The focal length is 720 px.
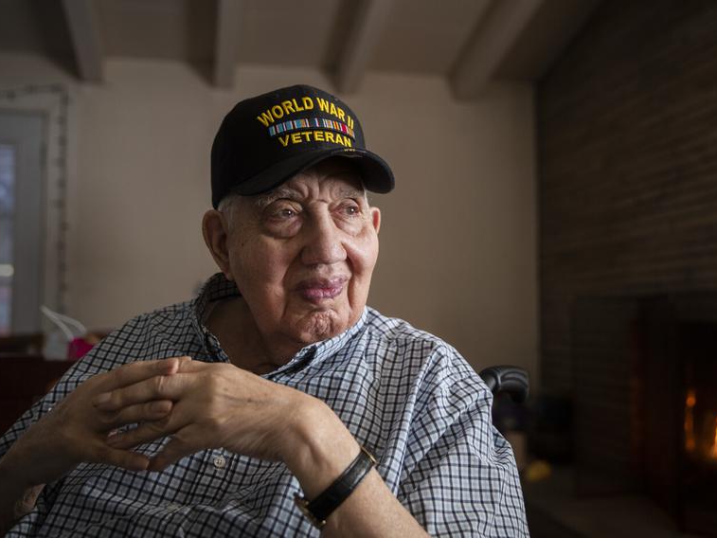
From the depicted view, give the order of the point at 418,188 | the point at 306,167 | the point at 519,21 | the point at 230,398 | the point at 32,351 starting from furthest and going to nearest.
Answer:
the point at 418,188 → the point at 519,21 → the point at 32,351 → the point at 306,167 → the point at 230,398

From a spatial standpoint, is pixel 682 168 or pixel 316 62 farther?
pixel 316 62

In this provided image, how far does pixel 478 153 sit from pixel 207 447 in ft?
17.0

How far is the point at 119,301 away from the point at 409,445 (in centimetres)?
455

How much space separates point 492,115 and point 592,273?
164 centimetres

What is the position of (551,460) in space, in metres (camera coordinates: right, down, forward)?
(1.35, 1.34, 5.05)

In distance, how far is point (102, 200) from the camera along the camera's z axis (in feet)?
17.1

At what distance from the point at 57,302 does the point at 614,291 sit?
3.82 meters

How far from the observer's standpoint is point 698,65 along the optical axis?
3.81 m

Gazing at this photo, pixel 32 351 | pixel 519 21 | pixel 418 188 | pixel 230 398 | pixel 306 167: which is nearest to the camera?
pixel 230 398

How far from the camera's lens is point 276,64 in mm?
5451

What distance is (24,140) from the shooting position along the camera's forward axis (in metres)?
5.14

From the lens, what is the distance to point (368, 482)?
89 cm

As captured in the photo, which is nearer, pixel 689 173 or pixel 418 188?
pixel 689 173

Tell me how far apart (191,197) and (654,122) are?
318 centimetres

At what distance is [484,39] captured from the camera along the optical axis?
5089mm

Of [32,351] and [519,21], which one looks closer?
[32,351]

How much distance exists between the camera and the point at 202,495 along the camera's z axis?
3.44 feet

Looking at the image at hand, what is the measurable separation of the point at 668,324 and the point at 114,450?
3368 millimetres

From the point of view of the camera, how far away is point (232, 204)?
1.19 metres

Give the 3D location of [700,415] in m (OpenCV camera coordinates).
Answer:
(1.64, 0.70, 3.46)

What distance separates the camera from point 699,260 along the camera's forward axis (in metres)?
3.77

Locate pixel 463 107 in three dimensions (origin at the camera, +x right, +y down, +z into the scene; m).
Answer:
(0.84, -1.29, 5.79)
